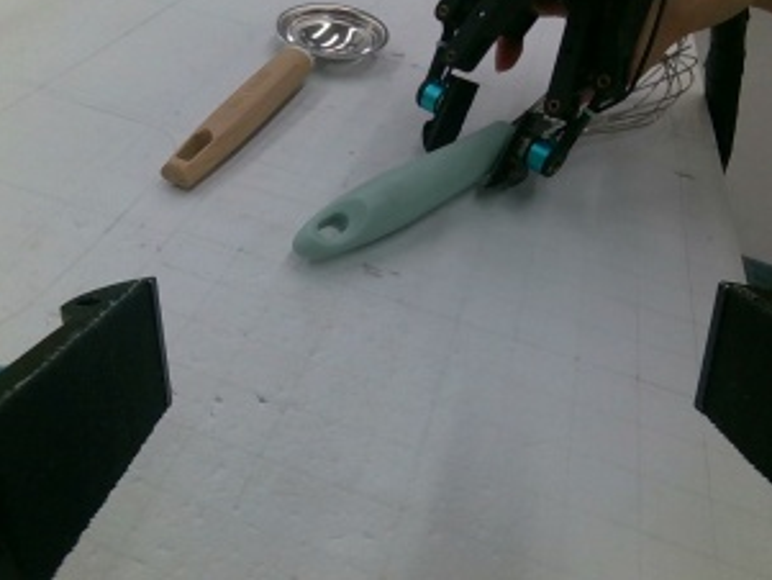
Q1. What 3D move in camera directions (left/right, up/down, forward/back) takes the utensil at (x=329, y=32) to the position of the pale wooden handle at (x=273, y=85)?
A1. left: 1.0 in, down: 2.2 in, back: 2.5 in

Q2. Is the pale wooden handle thinner than 1.9 in across? (yes/no)
A2. yes

